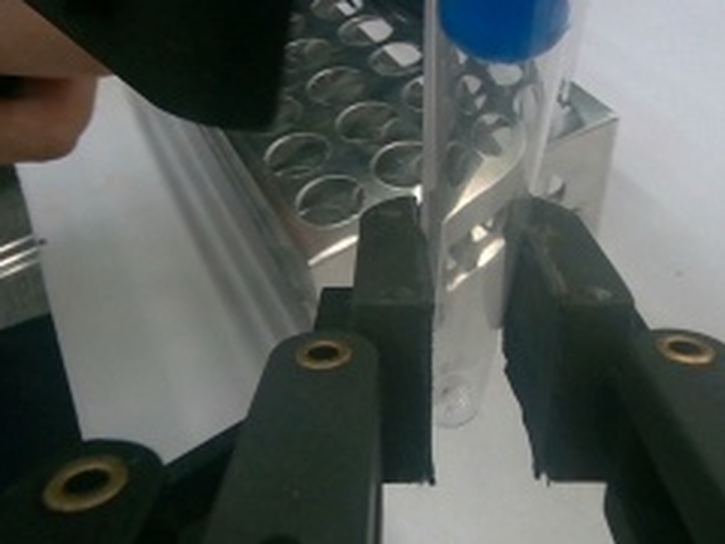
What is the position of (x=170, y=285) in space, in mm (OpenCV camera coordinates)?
(-76, 5, 271)

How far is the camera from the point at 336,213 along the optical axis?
178mm

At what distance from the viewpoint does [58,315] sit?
27.1cm

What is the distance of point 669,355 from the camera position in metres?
0.07

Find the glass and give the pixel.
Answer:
(472, 200)

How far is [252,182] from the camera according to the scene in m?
0.20

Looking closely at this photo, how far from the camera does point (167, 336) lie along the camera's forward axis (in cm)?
25.5

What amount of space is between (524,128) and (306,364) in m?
0.03

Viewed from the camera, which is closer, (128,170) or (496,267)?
(496,267)

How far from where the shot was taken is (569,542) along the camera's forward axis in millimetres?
182

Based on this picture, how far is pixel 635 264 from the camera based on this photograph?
239 millimetres

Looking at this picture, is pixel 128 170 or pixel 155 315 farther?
pixel 128 170

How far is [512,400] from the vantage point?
0.21 metres

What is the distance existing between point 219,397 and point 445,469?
0.272ft

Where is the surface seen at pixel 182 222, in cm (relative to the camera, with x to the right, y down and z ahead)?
(-7.8, -2.2, 29.4)

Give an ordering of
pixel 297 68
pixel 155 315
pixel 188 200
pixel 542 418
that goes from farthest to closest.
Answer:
pixel 188 200 → pixel 155 315 → pixel 297 68 → pixel 542 418

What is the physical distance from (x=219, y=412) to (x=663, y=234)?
0.18 meters
